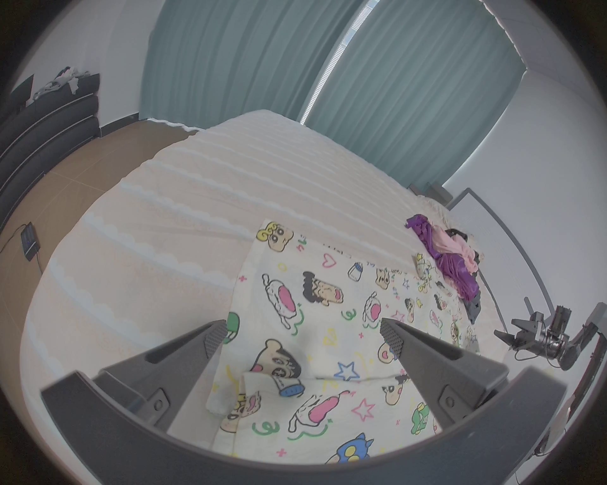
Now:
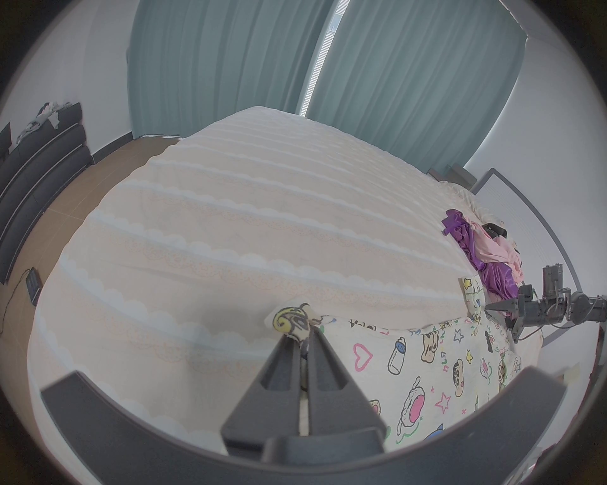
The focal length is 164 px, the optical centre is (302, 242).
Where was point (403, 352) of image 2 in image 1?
[360, 271]
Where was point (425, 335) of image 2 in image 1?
[378, 269]
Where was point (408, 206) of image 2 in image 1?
[378, 202]
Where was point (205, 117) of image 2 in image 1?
[212, 110]
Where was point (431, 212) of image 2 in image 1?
[399, 212]
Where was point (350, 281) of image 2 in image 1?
[327, 227]
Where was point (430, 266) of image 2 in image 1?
[386, 239]
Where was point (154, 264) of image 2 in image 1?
[210, 195]
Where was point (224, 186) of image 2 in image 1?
[250, 165]
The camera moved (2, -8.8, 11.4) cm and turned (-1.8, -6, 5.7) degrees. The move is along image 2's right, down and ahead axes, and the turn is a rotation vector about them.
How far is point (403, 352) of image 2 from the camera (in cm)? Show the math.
Match in image 1: (360, 271)
Lens distortion: too large to triangulate
Depth by eye ≈ 13.4 cm
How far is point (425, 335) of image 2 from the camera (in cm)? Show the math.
Match in image 1: (378, 269)
Lens distortion: too large to triangulate
Depth by eye ≈ 15.2 cm
